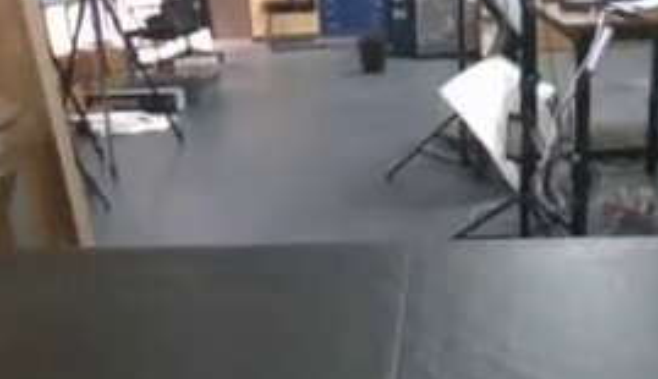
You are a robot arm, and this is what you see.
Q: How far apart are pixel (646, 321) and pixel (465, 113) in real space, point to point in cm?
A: 274.9 centimetres.
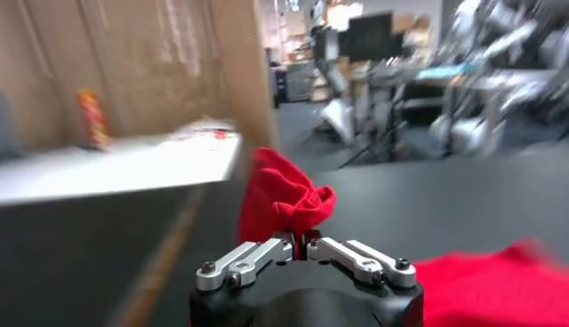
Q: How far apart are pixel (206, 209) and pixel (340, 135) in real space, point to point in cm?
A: 317.7 centimetres.
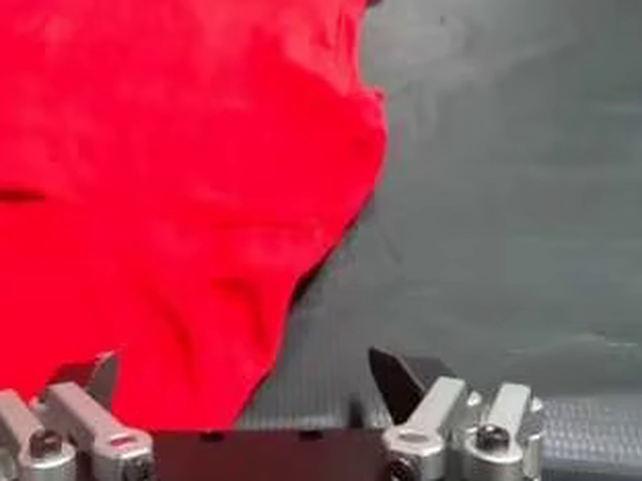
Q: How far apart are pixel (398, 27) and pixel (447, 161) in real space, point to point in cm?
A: 13.8 centimetres.
